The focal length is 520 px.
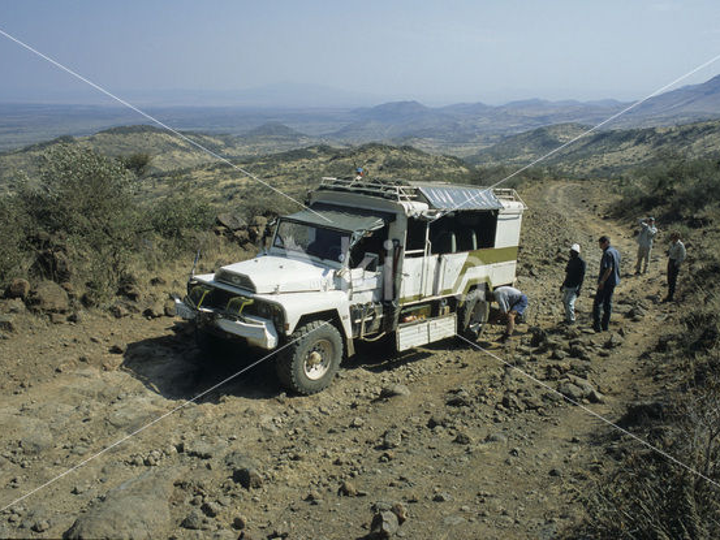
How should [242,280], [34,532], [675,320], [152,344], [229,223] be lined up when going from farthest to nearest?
[229,223] → [675,320] → [152,344] → [242,280] → [34,532]

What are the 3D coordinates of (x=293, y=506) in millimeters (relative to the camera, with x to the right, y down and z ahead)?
(-562, 2018, 4454)

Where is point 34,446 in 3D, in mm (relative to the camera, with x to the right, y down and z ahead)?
(-3148, 1716, 5173)

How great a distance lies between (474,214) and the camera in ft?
28.4

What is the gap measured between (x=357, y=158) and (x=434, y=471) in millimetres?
49900

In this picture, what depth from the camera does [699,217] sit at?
60.9 ft

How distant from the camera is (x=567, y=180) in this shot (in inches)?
1528

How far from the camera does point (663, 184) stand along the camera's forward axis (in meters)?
24.6

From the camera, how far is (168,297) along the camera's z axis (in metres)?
9.71

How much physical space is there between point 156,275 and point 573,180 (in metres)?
35.2

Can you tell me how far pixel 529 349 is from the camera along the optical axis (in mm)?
8506

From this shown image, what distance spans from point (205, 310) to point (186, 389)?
3.54 ft

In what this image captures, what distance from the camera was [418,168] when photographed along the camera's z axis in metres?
46.1

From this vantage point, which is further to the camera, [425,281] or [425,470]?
[425,281]

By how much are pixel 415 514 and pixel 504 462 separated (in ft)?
4.18

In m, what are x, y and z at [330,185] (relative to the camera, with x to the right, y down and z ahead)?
(-0.49, -1.40, 8.62)

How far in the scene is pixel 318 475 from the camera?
4.97m

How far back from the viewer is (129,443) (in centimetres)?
538

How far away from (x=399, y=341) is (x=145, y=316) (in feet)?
14.1

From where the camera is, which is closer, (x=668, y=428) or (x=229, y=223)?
(x=668, y=428)

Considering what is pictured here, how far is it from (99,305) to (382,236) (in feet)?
15.6

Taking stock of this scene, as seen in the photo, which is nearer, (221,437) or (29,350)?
(221,437)

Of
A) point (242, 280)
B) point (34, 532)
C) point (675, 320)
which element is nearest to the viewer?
point (34, 532)
